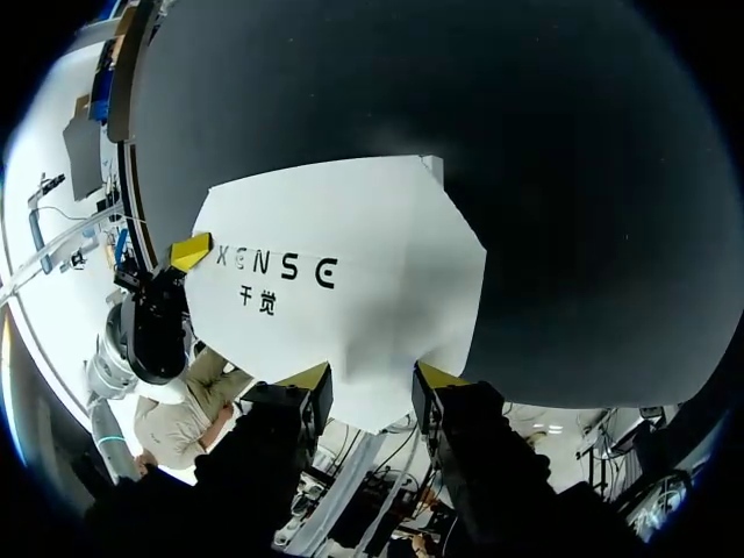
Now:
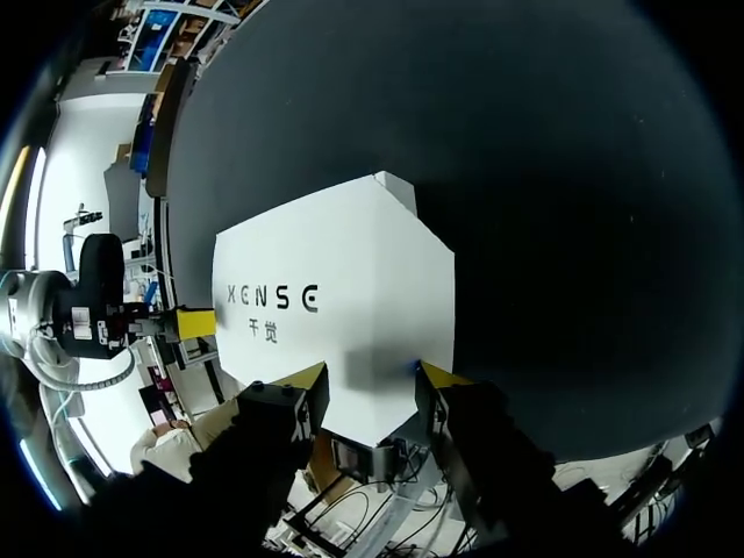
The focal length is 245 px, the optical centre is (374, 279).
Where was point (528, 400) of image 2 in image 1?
[511, 358]
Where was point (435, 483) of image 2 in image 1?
hidden
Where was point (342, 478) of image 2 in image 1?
hidden
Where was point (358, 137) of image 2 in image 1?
[380, 100]
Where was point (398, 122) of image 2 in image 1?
[429, 94]
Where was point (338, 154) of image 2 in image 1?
[355, 114]
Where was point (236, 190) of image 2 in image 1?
[222, 137]
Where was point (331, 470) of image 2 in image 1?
hidden
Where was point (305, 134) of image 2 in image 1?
[312, 84]
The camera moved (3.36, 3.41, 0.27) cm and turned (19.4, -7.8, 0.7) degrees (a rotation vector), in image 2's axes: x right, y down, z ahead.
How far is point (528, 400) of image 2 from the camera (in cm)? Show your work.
In image 1: (511, 358)
Lens distortion: too large to triangulate
Estimated depth ≈ 11.6 cm
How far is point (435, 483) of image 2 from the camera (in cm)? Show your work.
In image 1: hidden, so can't triangulate
Estimated depth ≈ 74.9 cm
